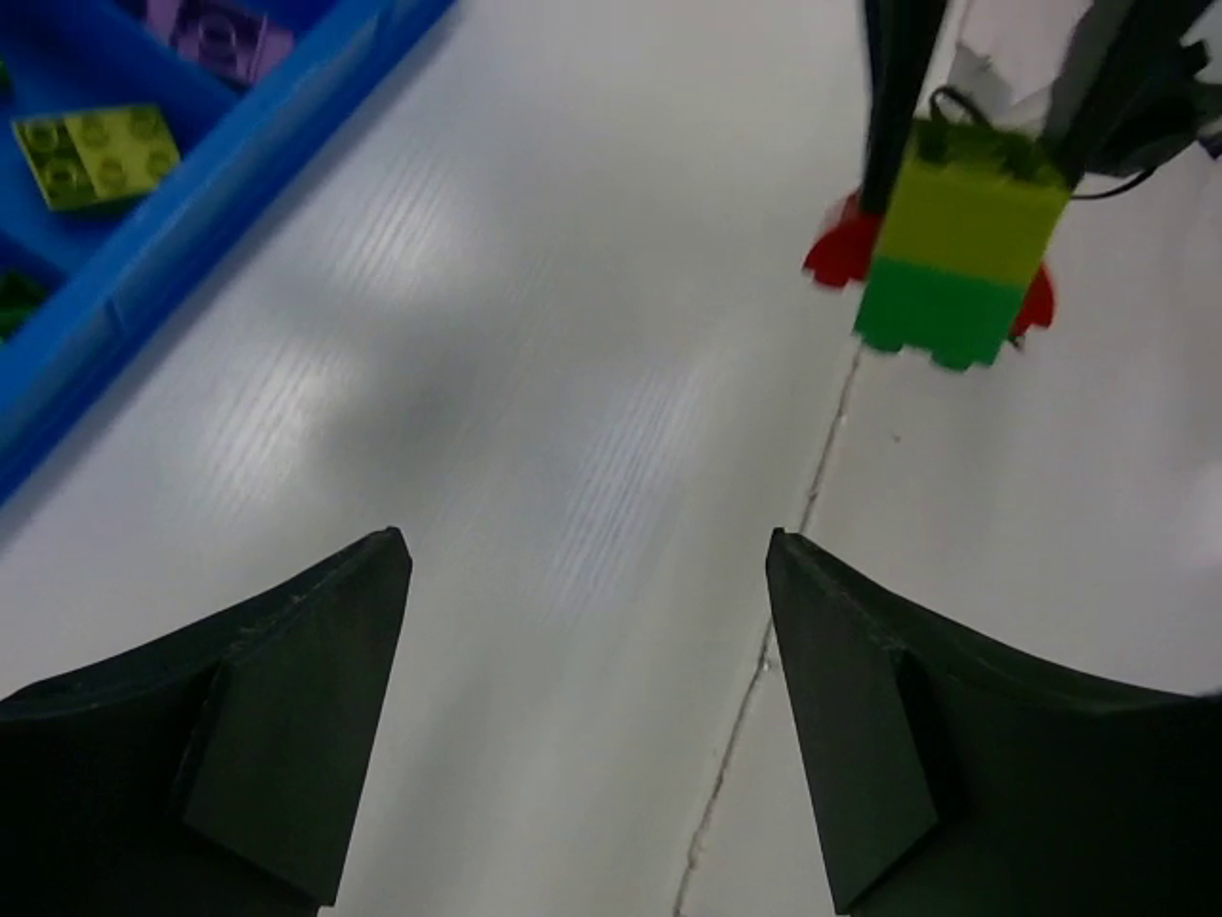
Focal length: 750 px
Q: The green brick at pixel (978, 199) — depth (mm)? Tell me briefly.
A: Approximately 150 millimeters.
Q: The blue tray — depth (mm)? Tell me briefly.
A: Approximately 217 millimeters.
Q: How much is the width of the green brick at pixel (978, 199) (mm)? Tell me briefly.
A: About 32 millimeters, judging by the image.
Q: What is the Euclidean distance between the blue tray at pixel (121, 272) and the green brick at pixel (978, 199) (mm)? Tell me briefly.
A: About 228 millimeters apart.
